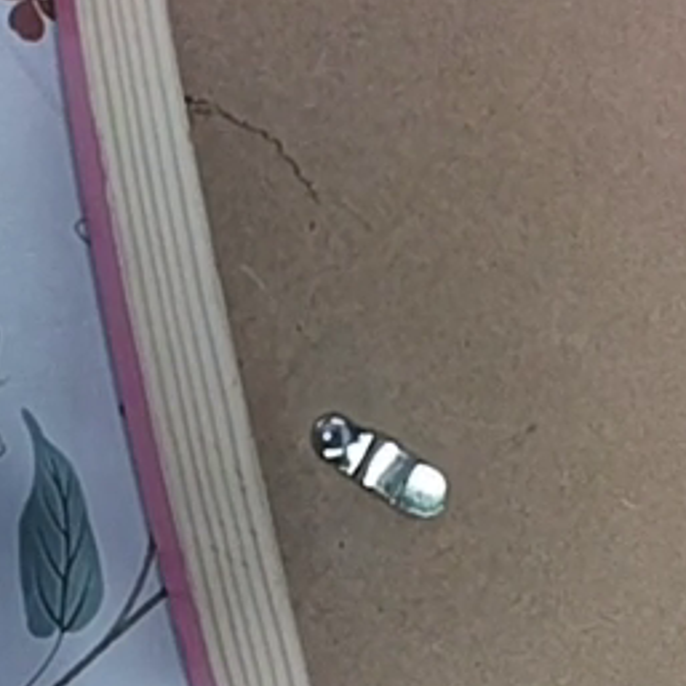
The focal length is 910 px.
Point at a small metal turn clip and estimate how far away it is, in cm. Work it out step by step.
Position in the image: (353, 449)
Opposite edges: (315, 423), (445, 507)
Apparent size = sqrt((445 - 315)^2 + (507 - 423)^2) = 155 px
Real size ≈ 2.6 cm
Depth = focal length * real size / apparent size = 910 * 2.6 / 155 = 15.3 cm
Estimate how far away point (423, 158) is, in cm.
15.3
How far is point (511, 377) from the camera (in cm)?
15.7
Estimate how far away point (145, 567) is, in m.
0.140
